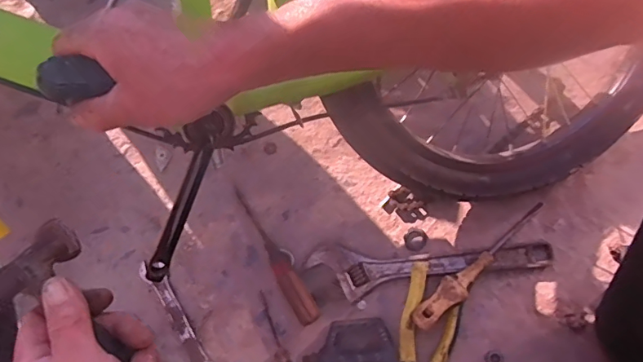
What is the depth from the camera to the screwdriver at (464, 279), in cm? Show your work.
Opposite edges: (538, 202), (425, 329)
Real size across the view: about 19.9 cm
Apparent size = sqrt((538 - 425)^2 + (329 - 202)^2) = 170 px
Focal length: about 480 px
Distance from the camera = focal length * real size / apparent size = 480 * 19.9 / 170 = 56.2 cm
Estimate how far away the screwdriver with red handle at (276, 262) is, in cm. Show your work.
Opposite edges: (235, 186), (307, 325)
Real size across the view: about 18.8 cm
Apparent size = sqrt((307 - 235)^2 + (325 - 186)^2) = 157 px
Distance from the camera = focal length * real size / apparent size = 480 * 18.8 / 157 = 57.5 cm
